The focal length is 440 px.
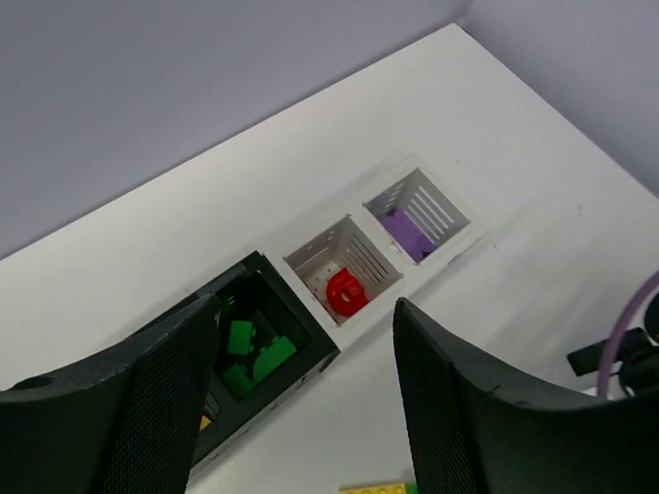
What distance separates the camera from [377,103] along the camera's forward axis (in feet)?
2.091

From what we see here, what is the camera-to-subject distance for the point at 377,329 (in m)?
0.493

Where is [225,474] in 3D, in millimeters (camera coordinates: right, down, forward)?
(-100, 219, 411)

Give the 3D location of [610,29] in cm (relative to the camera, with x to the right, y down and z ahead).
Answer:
(38.9, -30.1, 60.5)

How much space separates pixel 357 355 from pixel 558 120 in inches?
19.44

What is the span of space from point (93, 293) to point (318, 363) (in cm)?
27.6

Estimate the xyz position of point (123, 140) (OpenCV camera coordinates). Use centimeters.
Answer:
(-21.9, -11.3, 45.7)

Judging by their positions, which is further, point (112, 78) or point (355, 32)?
point (355, 32)

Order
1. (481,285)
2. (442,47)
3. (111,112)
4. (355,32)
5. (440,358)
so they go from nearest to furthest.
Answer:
(440,358) → (111,112) → (481,285) → (355,32) → (442,47)

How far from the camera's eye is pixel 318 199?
1.820 feet

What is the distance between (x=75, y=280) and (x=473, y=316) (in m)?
0.455

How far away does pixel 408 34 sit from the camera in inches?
26.83

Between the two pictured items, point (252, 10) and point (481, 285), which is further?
point (481, 285)

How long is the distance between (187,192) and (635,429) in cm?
53.9

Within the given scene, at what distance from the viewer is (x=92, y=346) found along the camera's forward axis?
0.441m

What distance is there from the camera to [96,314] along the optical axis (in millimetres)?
455

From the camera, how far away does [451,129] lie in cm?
63.7

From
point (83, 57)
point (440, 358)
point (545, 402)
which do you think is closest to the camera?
point (545, 402)

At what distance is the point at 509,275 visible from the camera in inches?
21.55

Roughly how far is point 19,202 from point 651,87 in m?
0.796

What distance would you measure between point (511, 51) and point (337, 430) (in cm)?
66.2

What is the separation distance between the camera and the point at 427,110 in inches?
25.41

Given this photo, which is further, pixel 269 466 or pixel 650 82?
pixel 650 82
